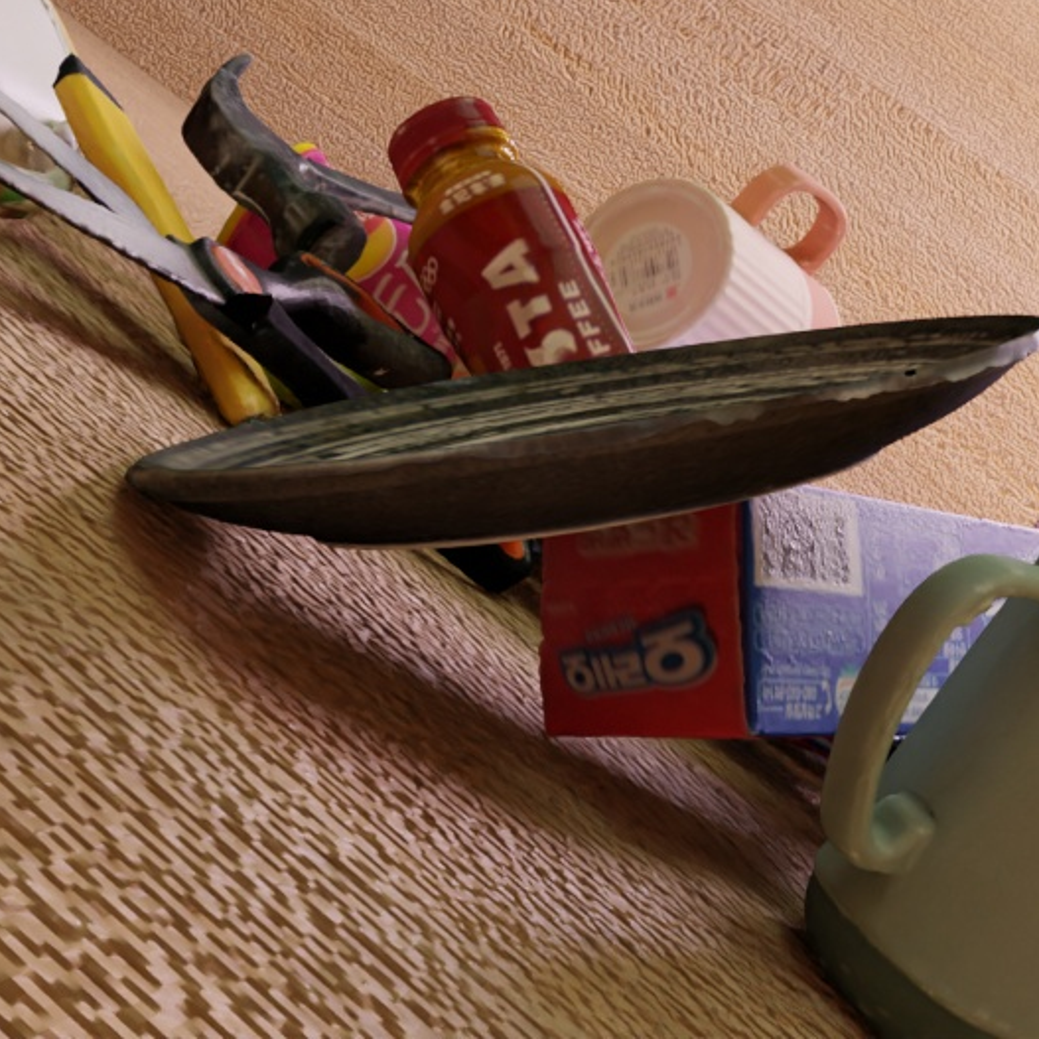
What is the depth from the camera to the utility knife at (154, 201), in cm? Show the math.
Edge pixels: (65, 57), (256, 418)
Actual size across the line of sight ≈ 11.6 cm
Size in pixels = √((256 - 65)² + (418 - 57)²) = 408 px
Focal length ≈ 1810 px
Distance from the camera = focal length · actual size / size in pixels = 1810 · 11.6 / 408 = 51.5 cm
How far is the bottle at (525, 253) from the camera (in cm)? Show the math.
Edge pixels: (431, 102), (562, 364)
Actual size across the line of sight ≈ 9.4 cm
Size in pixels = √((562 - 431)² + (364 - 102)²) = 293 px
Distance from the camera = focal length · actual size / size in pixels = 1810 · 9.4 / 293 = 58.1 cm
